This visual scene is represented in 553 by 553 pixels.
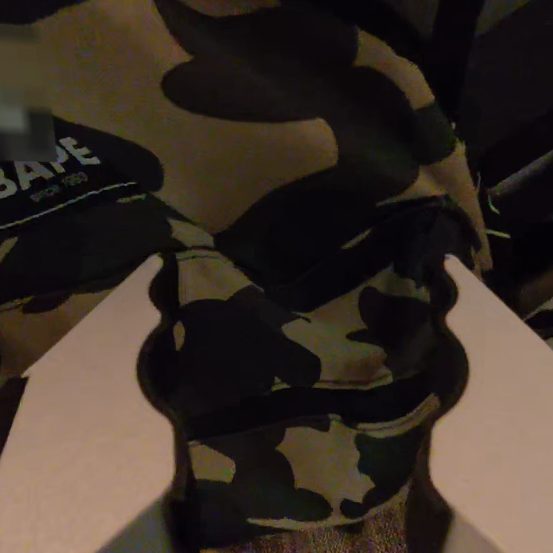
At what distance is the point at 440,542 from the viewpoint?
6.8 centimetres

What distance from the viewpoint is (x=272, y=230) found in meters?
0.144

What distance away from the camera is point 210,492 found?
0.235 metres

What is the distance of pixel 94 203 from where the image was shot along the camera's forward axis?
7.20 inches

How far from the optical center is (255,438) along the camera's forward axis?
0.221 m

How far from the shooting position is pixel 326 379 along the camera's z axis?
200 mm

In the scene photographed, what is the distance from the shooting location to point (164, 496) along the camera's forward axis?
7.0 cm

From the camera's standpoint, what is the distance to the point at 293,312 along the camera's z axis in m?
0.179
